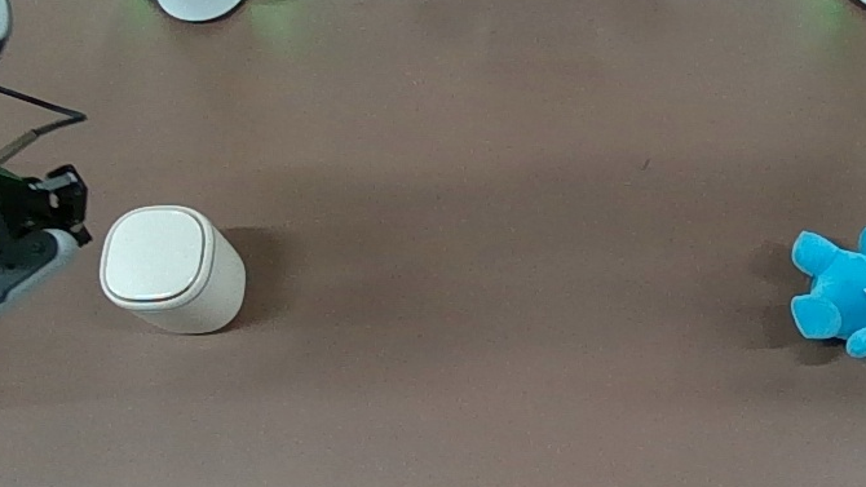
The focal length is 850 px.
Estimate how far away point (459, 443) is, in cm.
106.3
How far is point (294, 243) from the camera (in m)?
1.163
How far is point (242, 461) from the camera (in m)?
1.060
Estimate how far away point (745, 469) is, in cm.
103.8
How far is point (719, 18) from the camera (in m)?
1.286
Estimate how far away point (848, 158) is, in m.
1.190
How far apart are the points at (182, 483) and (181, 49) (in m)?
0.646
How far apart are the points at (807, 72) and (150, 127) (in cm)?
95.8
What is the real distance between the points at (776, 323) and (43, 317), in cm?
96.5
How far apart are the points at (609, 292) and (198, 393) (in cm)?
54.7
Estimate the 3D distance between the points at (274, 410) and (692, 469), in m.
0.530
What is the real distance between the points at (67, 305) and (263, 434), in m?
0.331
